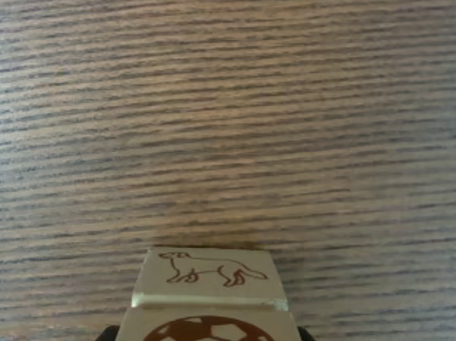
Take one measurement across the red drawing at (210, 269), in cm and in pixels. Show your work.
Real size ≈ 2.1 cm
Endpoints: (173, 267), (264, 274)
Apparent size = √((264 - 173)² + (274 - 267)²) = 91 px
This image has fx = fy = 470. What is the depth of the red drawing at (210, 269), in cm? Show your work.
Depth = focal length × real size / apparent size = 470 × 2.1 / 91 = 10.8 cm
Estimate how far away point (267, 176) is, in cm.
11.5
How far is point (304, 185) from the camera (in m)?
0.115
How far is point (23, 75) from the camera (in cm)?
11.0
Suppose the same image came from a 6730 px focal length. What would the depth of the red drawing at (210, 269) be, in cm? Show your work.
Depth = focal length × real size / apparent size = 6730 × 2.1 / 91 = 155.3 cm
